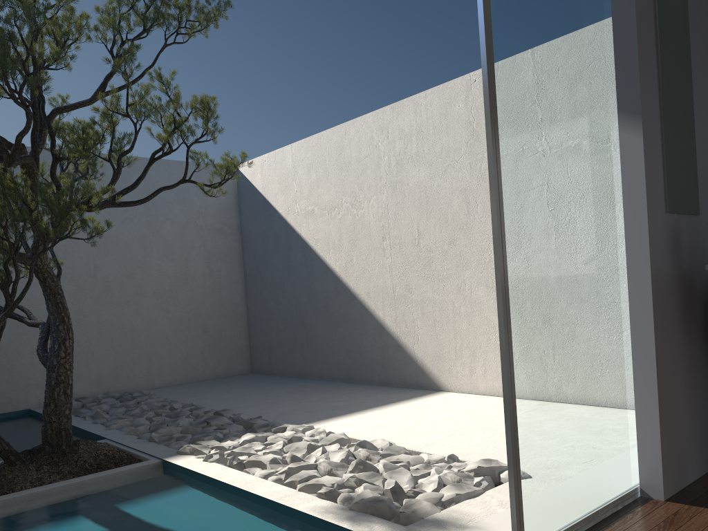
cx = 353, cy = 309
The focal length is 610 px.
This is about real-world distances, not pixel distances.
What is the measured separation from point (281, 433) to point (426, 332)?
6.62ft

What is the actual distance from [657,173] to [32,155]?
125 inches

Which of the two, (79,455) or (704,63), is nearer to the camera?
(704,63)

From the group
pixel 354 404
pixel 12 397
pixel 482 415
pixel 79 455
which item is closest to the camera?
pixel 79 455

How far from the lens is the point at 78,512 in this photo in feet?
10.2

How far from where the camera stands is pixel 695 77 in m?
2.91

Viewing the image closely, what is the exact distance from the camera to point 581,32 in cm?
244

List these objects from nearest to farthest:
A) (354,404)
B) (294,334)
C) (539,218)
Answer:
(539,218) < (354,404) < (294,334)

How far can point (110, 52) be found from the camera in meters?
3.60

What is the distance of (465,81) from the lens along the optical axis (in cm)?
522

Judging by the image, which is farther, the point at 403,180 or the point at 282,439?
the point at 403,180

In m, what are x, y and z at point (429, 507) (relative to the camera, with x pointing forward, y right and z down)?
(2.66, 0.33, 0.86)

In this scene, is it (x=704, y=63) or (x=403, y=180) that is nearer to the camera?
(x=704, y=63)

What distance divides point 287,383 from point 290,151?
2.70 m

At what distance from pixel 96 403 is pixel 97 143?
3.60 meters

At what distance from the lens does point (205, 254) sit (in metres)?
7.76

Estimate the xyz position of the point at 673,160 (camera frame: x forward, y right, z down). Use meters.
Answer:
(2.69, 1.41, -0.66)

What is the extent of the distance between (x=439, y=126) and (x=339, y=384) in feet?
9.24

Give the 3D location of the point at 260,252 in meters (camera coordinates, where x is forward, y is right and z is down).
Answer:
(7.80, -1.19, -0.73)

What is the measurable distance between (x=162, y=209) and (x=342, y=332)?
2742 mm

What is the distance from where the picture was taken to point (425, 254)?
5.70m

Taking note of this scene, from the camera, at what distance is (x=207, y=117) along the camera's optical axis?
357 centimetres

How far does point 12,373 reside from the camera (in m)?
6.30
